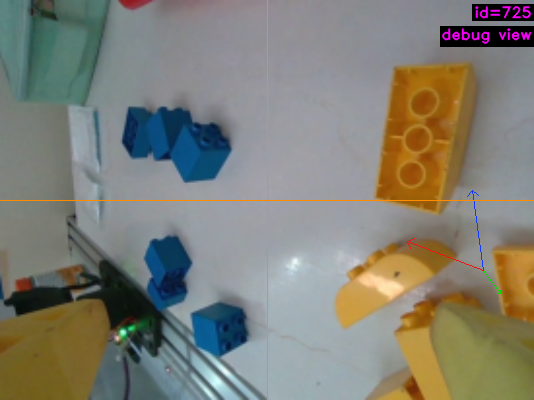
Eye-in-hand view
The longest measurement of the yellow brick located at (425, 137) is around 6.3 cm.
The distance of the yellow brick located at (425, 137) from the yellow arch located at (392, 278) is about 6.8 cm.
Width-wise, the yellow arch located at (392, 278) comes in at 2.3 cm.
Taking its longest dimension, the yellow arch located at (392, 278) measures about 6.3 cm.
